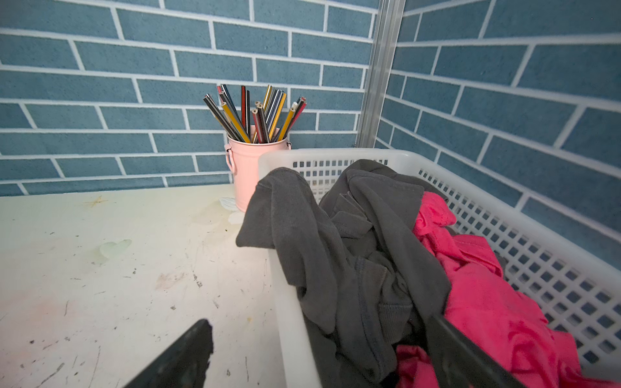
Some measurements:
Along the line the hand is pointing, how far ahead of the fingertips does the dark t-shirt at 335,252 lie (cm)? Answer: 6.7
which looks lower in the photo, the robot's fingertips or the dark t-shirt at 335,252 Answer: The robot's fingertips
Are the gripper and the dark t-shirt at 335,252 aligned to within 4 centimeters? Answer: Yes
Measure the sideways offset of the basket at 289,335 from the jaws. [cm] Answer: 1.3 to the left
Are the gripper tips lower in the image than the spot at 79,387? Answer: No
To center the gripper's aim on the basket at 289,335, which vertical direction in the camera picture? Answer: down
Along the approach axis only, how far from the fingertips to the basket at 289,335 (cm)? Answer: 1.5
